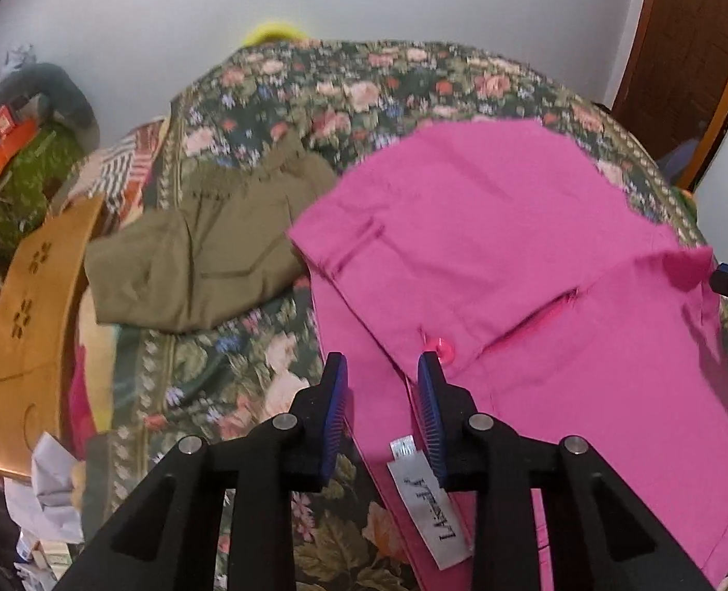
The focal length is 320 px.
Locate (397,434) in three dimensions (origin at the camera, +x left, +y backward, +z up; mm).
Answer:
(-15, -141, -66)

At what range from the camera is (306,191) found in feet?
0.968

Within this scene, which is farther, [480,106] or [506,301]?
[480,106]

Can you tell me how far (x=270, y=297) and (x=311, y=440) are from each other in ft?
0.715

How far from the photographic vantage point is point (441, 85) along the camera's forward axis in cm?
40.1

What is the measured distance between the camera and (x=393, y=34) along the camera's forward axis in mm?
1020

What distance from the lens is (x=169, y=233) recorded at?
315mm

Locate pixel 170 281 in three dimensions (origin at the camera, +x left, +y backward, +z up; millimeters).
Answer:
(200, -284, 13)

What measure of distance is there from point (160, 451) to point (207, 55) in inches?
53.31

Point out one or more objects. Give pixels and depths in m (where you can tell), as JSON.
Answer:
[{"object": "smaller white tag", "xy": [400, 448], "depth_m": 0.137}, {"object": "pink button", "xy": [439, 348]}]

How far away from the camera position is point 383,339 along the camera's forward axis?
0.165 meters

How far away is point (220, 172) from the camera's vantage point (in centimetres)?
35.1

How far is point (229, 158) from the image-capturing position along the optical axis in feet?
1.273

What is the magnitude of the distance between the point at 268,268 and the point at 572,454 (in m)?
0.266

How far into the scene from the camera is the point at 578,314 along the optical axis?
0.558 ft

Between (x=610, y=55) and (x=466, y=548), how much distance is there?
2524mm

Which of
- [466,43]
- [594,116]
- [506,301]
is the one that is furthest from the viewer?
[466,43]

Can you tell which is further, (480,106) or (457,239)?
(480,106)
